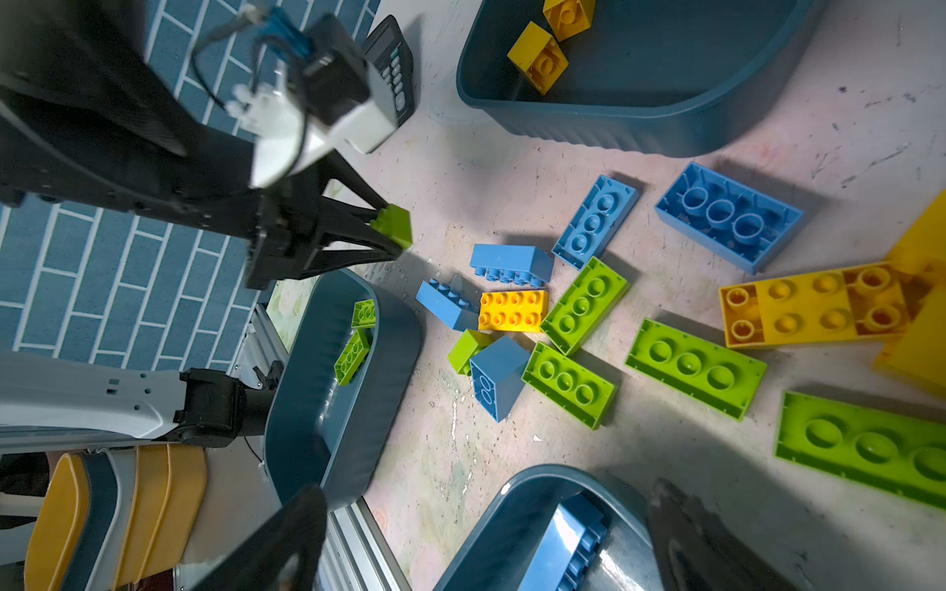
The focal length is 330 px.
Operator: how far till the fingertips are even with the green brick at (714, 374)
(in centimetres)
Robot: around 8.7 centimetres
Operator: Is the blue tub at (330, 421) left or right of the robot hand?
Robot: left
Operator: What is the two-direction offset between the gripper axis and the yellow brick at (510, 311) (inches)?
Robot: right 1.1 inches; down 1.6 inches
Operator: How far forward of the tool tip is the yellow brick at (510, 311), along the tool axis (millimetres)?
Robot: around 188 millimetres
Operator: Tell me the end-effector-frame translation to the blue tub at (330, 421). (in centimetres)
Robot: left 19.7 centimetres; down 23.9 centimetres; forward 27.4 centimetres
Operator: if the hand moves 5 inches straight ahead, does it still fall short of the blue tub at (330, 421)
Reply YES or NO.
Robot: YES
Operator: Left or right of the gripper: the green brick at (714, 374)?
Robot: right
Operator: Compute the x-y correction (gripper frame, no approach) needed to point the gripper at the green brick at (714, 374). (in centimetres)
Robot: right 13.2 centimetres; down 2.6 centimetres
